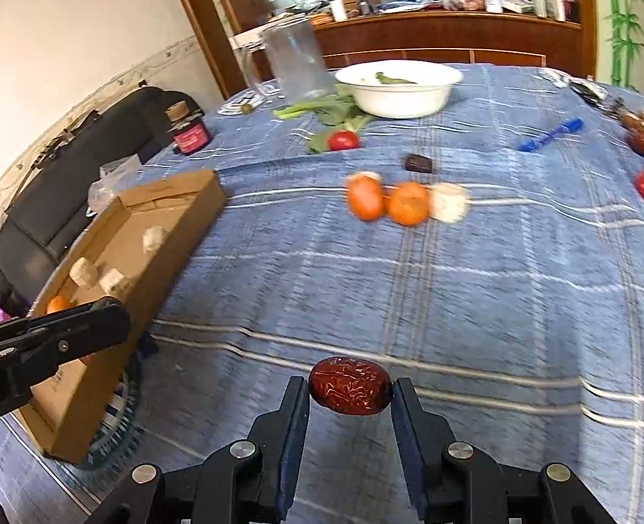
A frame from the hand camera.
> Report the depth value at the wrinkled red date at pixel (350, 385). Roughly is fine. Reply in plain English.
It's roughly 0.11m from the lens.
> Report the depth value at the dark date at pixel (418, 162). Roughly is fine. Reply in plain English.
It's roughly 0.27m from the lens.
> Report the depth value at the blue pen at pixel (552, 134). Roughly is fine. Reply in plain English.
It's roughly 0.28m from the lens.
> Report the depth value at point (267, 291). Roughly is fine. Reply in plain English.
It's roughly 0.23m from the lens.
